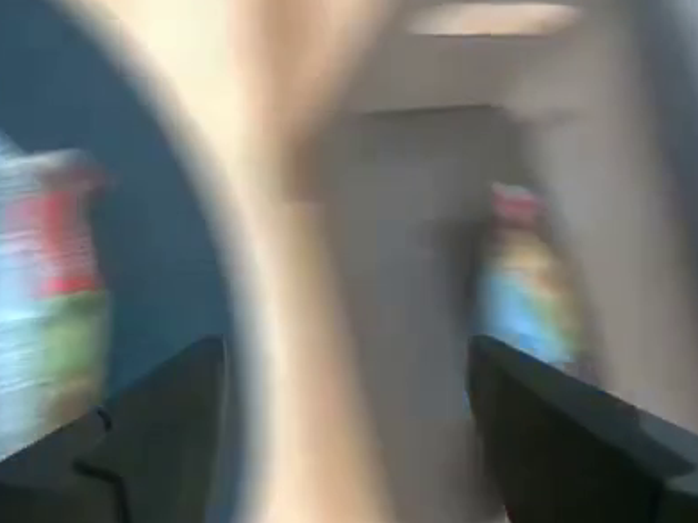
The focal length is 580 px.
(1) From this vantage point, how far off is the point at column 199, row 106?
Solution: 8.9 inches
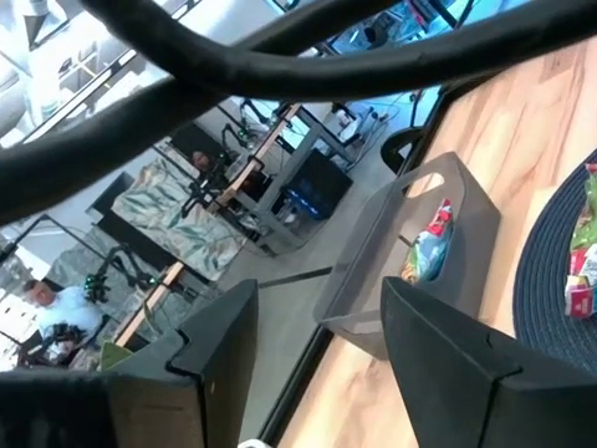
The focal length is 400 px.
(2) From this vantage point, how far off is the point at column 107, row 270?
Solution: 140.2 inches
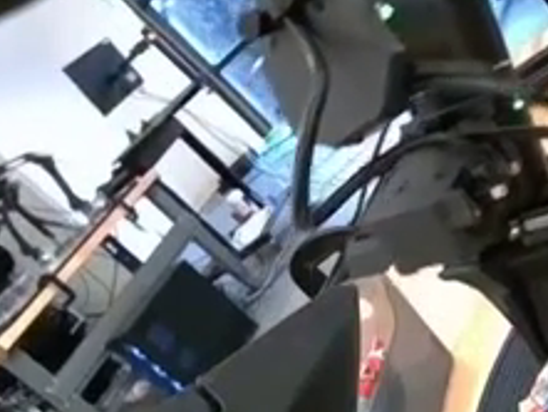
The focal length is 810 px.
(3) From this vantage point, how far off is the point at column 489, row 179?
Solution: 13.1 inches
